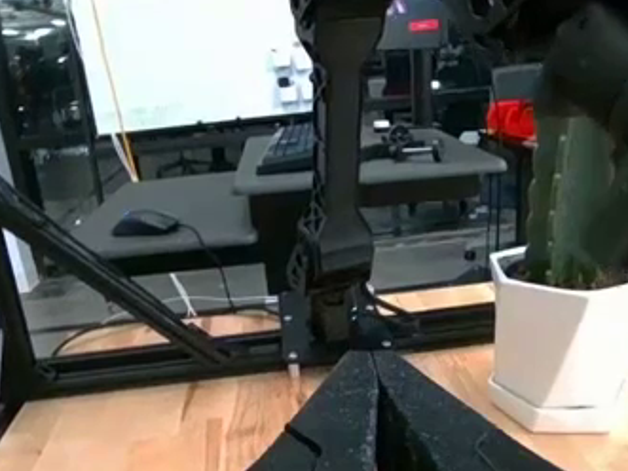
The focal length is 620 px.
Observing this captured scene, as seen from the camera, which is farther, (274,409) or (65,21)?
(65,21)

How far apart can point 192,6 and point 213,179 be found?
6.800ft

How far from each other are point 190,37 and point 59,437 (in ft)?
9.772

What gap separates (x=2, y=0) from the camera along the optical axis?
348.1cm

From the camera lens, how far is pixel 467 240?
11.572 ft

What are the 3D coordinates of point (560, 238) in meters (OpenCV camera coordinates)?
(0.212, 0.003, 0.529)

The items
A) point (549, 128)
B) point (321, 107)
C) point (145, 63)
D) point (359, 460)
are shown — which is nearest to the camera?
point (359, 460)

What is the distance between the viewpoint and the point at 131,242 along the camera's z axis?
108.9 cm

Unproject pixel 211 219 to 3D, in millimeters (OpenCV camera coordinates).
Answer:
(-192, -29, 1166)

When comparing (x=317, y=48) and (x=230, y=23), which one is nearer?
(x=317, y=48)

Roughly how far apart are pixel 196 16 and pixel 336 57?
2.967 metres

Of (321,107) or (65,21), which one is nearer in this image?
(321,107)

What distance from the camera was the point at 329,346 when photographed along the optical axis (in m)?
0.713

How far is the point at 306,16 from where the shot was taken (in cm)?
53.2

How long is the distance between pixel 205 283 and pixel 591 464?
0.729 meters

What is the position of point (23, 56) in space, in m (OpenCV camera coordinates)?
(-1.635, -1.006, 3.532)

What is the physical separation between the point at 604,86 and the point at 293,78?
3244mm

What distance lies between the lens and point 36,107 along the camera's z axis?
358.7 cm

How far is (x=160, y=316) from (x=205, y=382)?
93 millimetres

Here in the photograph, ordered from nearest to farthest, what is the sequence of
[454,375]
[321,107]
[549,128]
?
1. [549,128]
2. [321,107]
3. [454,375]

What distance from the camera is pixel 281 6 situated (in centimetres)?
332.0

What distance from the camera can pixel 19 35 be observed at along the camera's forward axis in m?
3.514

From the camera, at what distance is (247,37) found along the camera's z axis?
3334 millimetres
